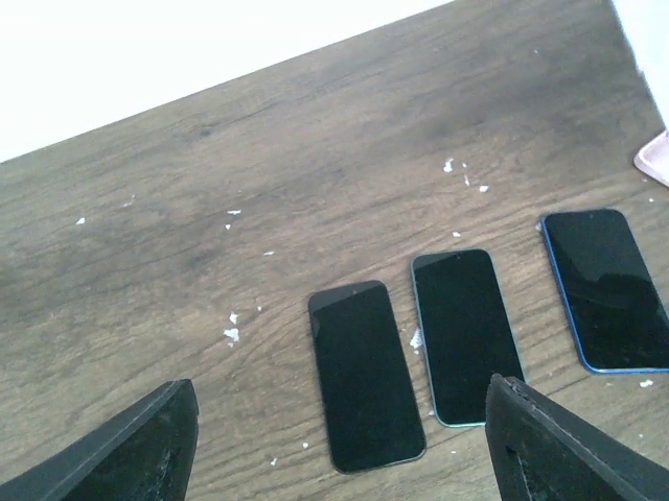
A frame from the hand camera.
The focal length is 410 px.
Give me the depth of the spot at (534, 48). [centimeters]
52.0

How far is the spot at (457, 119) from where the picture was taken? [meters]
0.471

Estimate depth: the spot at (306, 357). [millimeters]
346

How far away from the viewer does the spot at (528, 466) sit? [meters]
0.077

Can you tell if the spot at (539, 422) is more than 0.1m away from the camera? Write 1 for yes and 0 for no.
0

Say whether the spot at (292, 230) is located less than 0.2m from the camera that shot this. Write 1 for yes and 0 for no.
0

